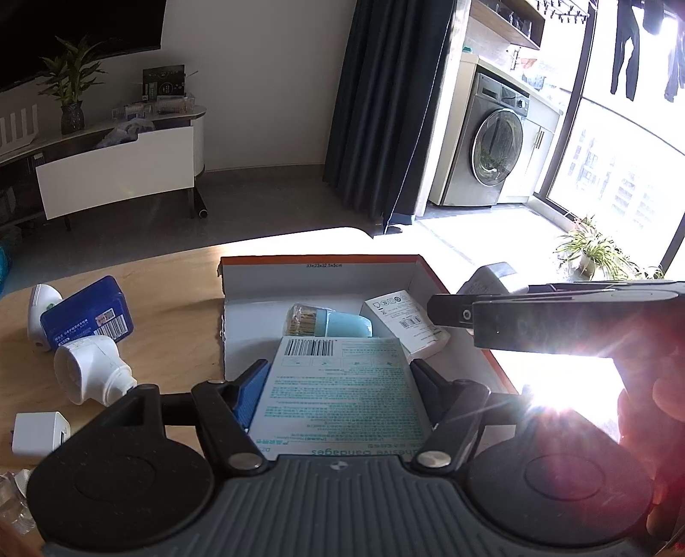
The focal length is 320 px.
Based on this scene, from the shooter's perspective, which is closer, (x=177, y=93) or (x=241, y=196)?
(x=177, y=93)

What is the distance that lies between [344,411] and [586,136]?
292.9cm

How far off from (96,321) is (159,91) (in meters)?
1.32

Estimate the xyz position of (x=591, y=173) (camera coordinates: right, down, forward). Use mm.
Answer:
(2025, -981, 1870)

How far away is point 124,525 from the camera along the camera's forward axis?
35mm

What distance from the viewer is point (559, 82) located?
5.755 ft

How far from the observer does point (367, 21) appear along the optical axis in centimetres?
108.9

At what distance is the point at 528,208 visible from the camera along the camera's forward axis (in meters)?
2.24

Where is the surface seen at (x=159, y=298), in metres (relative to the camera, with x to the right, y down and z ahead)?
(-0.207, 0.005, 0.317)

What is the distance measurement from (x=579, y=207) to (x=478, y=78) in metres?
1.55

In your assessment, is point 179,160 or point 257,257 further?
point 179,160

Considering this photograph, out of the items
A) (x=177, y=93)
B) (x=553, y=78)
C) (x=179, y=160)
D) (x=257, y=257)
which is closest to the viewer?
(x=257, y=257)

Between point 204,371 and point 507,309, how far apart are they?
246mm

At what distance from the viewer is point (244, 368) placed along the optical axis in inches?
10.60

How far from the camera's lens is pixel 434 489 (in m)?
0.05

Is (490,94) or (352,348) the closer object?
(352,348)

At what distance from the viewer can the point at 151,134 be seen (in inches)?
32.26

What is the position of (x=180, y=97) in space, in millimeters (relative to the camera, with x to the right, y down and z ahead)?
(-677, -820, 1018)

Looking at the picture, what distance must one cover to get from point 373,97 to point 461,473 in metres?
1.43

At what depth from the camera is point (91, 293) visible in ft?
0.74

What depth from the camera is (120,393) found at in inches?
7.68

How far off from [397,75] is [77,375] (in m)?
1.34

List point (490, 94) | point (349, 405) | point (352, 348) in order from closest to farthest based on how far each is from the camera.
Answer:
point (349, 405) < point (352, 348) < point (490, 94)
